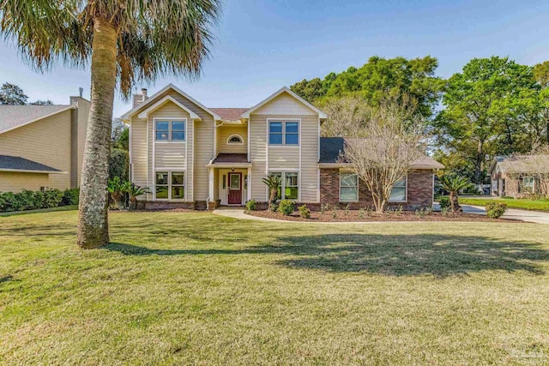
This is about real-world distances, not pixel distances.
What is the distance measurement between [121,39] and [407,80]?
35.6 metres

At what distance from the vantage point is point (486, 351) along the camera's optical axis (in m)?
2.95

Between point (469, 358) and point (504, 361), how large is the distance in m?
0.32

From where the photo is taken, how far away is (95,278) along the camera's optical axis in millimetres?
4875

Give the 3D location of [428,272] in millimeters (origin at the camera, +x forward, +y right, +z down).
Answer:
(5492, 2942, 1705)

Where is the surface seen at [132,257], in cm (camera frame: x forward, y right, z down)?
(607, -300, 158)

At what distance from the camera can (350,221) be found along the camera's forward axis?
493 inches

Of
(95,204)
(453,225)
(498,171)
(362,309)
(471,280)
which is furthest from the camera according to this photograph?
(498,171)

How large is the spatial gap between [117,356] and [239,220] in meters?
9.62

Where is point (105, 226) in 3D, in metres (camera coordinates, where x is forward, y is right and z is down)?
(6.54, -3.85, 0.99)

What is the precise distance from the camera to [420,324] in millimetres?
3496

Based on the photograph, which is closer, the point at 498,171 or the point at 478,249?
the point at 478,249

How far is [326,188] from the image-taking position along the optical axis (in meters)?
17.0

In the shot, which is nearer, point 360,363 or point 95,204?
point 360,363

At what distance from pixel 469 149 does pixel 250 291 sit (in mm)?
48229

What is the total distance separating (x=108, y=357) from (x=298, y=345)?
6.17 ft

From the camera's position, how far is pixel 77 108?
21.5 metres

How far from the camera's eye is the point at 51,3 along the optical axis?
5.46m

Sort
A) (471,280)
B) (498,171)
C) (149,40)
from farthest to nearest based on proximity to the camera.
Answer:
(498,171) → (149,40) → (471,280)

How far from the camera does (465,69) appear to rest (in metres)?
39.5

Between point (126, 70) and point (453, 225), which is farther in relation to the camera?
point (453, 225)

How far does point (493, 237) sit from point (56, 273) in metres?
11.2

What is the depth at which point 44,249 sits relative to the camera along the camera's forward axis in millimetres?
6465
